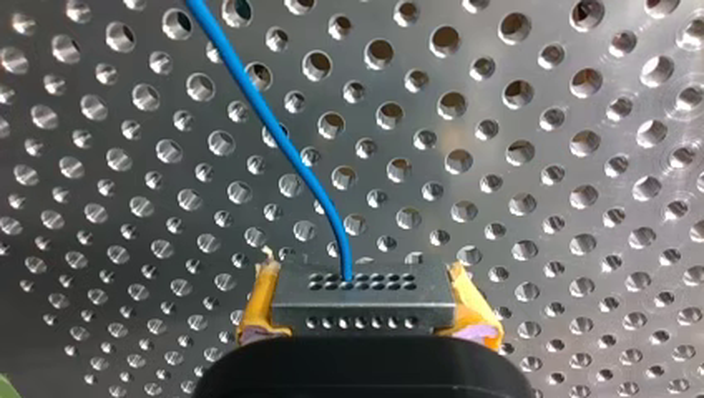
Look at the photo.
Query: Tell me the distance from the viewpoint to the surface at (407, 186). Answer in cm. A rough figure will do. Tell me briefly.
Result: The surface at (407, 186) lies at roughly 18 centimeters from the camera.
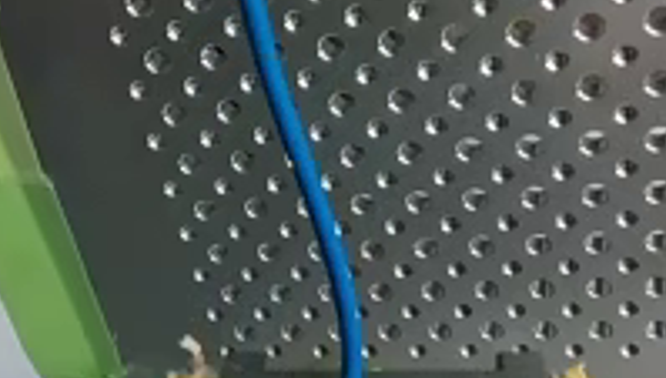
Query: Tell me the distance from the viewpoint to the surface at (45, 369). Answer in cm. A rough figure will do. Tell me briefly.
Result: The surface at (45, 369) lies at roughly 45 centimeters from the camera.
